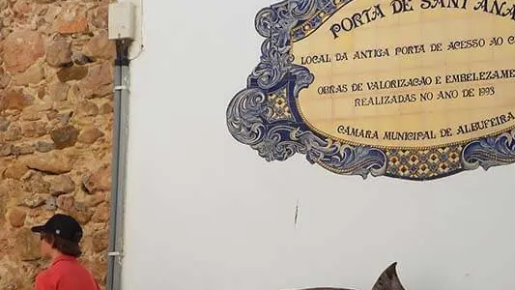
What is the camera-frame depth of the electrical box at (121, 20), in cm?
592.2
